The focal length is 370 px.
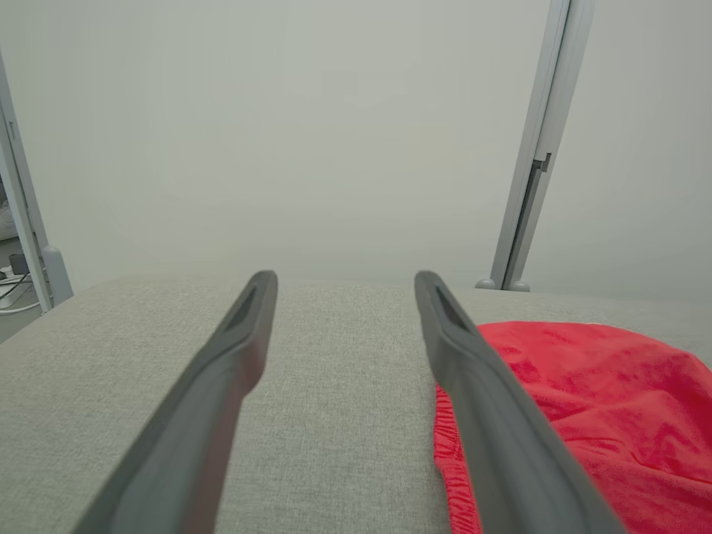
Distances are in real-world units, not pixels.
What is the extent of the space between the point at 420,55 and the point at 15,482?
0.695 meters

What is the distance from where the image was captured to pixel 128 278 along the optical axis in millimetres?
502

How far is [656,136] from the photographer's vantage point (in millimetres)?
623

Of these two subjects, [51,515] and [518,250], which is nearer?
[51,515]

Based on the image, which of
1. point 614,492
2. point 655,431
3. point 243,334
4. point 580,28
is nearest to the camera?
point 243,334

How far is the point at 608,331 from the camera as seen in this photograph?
323 mm

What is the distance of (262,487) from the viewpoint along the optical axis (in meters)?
0.216

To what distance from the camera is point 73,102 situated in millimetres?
675

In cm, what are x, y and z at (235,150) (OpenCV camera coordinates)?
(-23.3, -22.4, 69.4)

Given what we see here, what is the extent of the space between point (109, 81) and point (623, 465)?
34.78 inches

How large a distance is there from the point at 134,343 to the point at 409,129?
542 mm

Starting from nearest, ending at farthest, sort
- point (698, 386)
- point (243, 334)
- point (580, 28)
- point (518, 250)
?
point (243, 334), point (698, 386), point (580, 28), point (518, 250)

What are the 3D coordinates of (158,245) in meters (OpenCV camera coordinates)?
(-0.438, -0.048, 0.800)

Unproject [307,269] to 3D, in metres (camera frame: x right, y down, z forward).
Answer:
(-0.105, 0.006, 0.788)

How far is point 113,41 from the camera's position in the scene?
2.039 ft

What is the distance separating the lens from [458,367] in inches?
2.98

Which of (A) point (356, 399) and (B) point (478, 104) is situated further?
(B) point (478, 104)

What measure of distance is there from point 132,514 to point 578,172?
78.5 cm

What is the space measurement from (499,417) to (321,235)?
70.7cm

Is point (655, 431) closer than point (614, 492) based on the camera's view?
No

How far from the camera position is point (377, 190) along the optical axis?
2.316 feet

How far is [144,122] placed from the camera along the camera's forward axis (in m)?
0.682

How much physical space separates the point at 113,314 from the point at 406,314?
0.315 m
